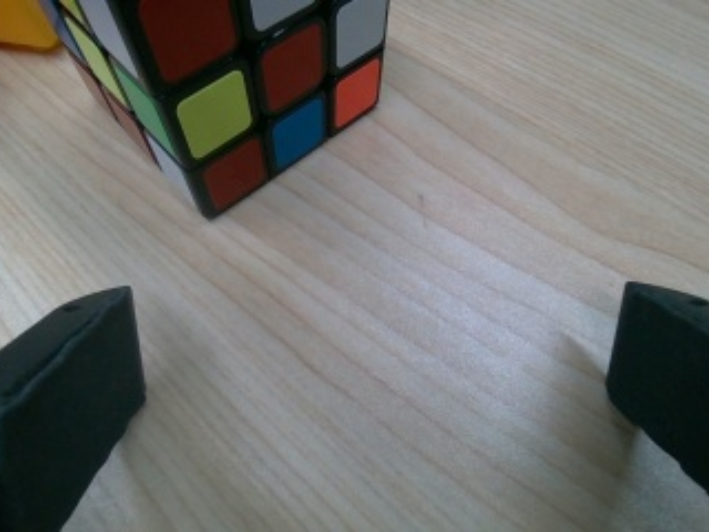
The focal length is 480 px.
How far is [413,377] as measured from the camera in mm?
98

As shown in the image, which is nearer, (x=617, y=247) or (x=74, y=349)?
(x=74, y=349)

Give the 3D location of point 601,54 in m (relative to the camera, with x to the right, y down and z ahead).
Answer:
(0.072, -0.062, 0.144)

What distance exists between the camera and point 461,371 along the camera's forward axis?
9.9 centimetres

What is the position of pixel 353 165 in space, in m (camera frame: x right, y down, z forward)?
(0.000, -0.025, 0.122)

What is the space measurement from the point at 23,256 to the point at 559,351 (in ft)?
0.393

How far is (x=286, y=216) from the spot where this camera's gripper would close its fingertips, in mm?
27

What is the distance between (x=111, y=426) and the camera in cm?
7.0

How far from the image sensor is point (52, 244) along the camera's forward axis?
0.108 metres

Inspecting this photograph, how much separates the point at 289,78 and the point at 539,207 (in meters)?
0.066

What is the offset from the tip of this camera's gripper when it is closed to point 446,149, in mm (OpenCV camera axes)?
(20, -36, 12)

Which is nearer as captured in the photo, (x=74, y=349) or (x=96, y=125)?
(x=74, y=349)

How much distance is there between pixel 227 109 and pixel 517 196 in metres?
0.071

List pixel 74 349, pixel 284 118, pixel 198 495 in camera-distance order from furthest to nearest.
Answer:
pixel 284 118 → pixel 198 495 → pixel 74 349

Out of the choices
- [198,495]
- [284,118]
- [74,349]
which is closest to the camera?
[74,349]

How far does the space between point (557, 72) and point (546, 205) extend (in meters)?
0.047

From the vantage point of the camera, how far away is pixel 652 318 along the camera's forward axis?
0.075 meters

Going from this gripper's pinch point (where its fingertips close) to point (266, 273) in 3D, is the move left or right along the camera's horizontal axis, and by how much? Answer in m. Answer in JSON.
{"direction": "left", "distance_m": 0.023}

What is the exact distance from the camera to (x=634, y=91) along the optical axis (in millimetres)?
137

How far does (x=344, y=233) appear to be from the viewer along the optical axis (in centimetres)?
11.2

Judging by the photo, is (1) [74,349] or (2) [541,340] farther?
(2) [541,340]

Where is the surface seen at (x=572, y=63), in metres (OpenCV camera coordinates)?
(0.063, -0.059, 0.142)

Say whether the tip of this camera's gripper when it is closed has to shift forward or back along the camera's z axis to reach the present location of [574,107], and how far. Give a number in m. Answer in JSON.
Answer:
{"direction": "forward", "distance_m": 0.021}

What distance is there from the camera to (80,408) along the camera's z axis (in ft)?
0.203

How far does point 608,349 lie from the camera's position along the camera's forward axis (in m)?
0.102

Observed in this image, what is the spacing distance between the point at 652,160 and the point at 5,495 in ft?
0.478

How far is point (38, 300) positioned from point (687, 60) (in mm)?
183
